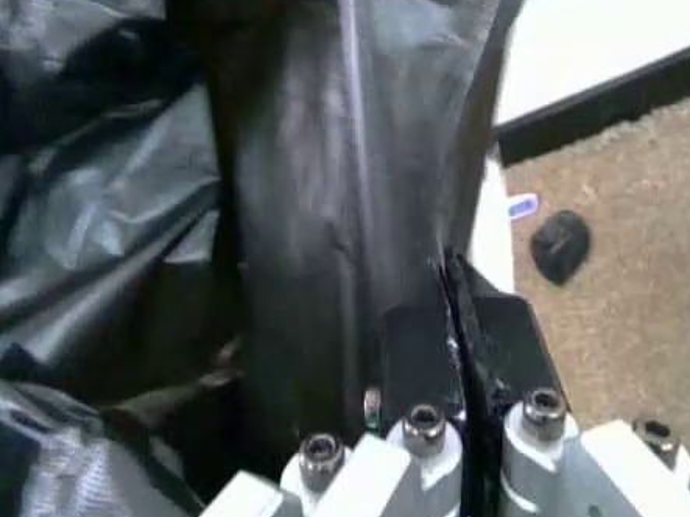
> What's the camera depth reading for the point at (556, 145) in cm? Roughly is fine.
~59 cm
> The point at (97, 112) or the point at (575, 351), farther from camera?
The point at (575, 351)
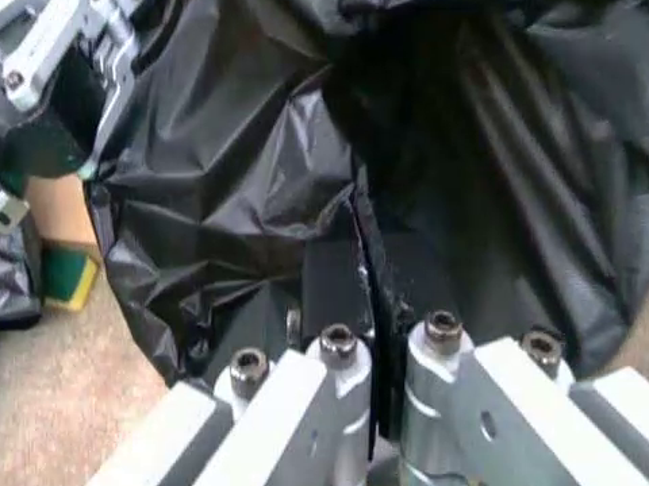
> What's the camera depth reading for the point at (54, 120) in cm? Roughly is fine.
~17 cm
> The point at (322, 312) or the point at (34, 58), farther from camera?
The point at (34, 58)
